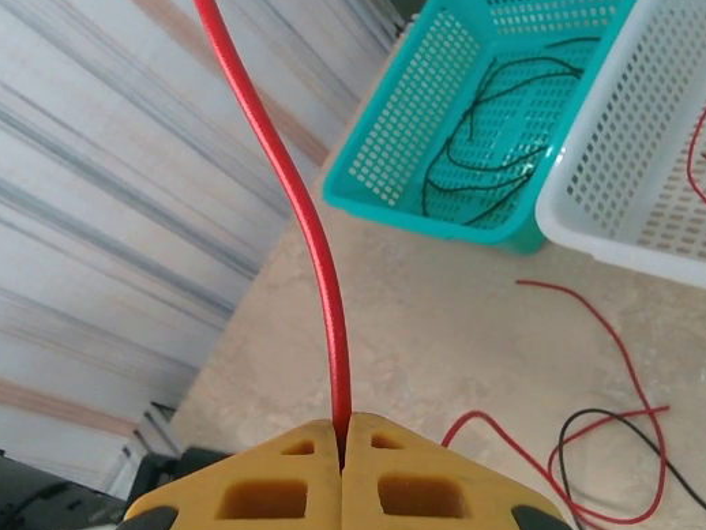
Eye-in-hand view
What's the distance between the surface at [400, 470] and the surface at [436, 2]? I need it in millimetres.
691mm
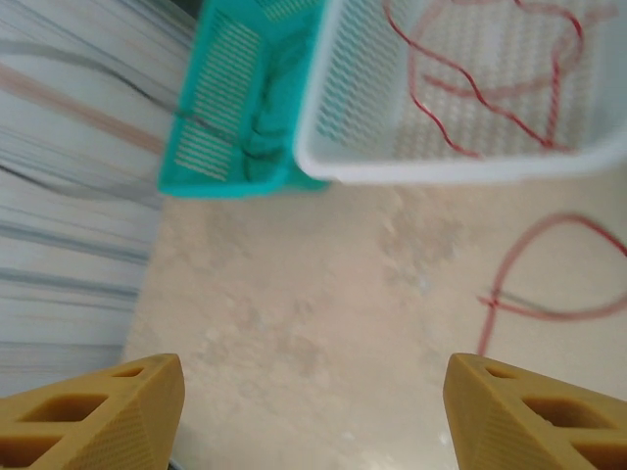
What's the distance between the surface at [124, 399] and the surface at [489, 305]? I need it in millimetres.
319mm
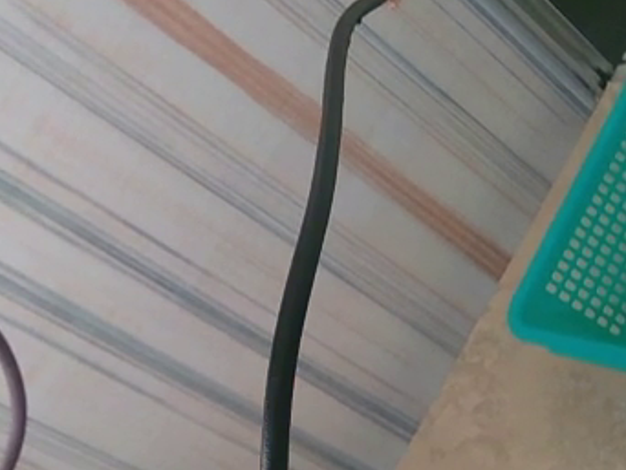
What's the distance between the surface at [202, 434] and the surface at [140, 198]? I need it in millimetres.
253mm
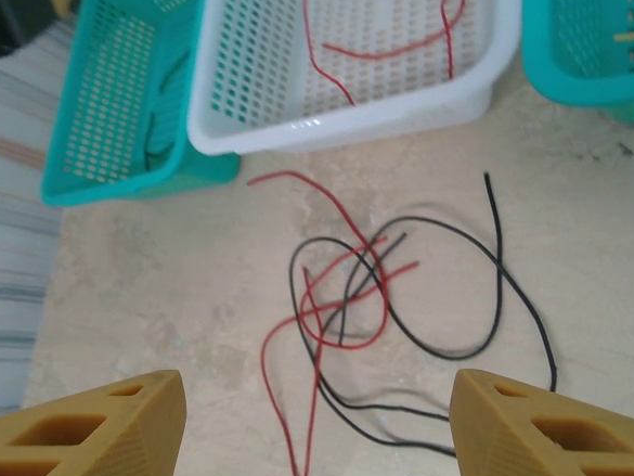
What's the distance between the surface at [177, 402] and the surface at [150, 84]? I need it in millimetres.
616mm
